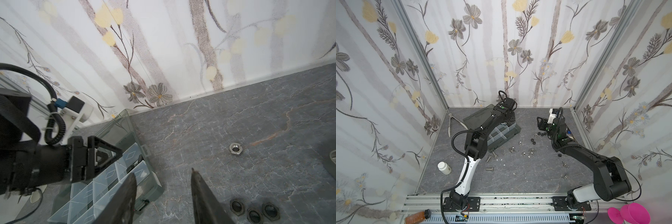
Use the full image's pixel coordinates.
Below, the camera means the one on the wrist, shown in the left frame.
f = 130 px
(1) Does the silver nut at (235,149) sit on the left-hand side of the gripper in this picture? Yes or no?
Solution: no
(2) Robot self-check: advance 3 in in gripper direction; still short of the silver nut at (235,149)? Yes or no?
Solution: yes
